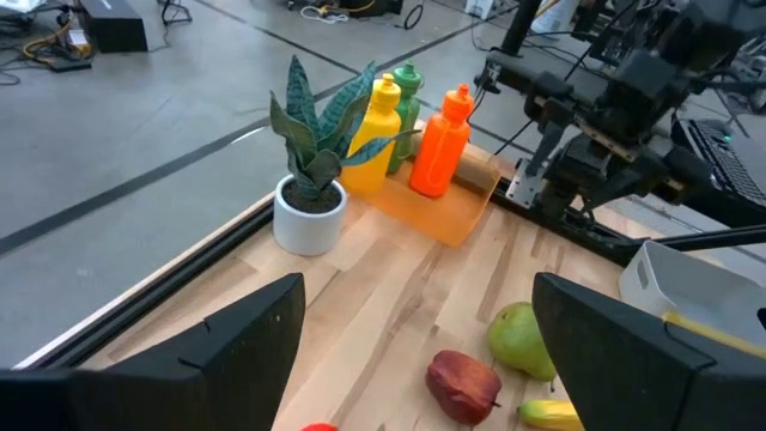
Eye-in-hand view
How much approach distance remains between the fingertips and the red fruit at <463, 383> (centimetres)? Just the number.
21.3
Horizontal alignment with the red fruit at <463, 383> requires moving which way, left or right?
right
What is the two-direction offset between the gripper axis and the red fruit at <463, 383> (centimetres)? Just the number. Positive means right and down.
6.7, 23.3
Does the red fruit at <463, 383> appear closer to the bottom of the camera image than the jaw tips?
yes
